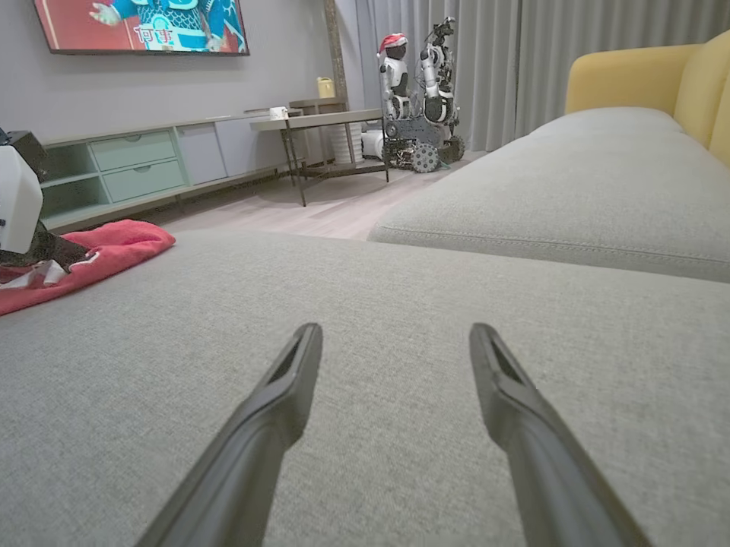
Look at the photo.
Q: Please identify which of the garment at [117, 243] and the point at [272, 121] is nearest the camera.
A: The garment at [117, 243].
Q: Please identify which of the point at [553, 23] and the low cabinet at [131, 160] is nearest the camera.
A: The low cabinet at [131, 160].
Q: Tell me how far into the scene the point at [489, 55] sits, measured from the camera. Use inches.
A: 128.5 inches.
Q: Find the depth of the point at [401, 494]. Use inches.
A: 4.7 inches.
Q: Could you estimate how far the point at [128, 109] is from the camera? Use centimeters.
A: 227.1 centimeters.
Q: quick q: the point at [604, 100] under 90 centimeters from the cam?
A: No.
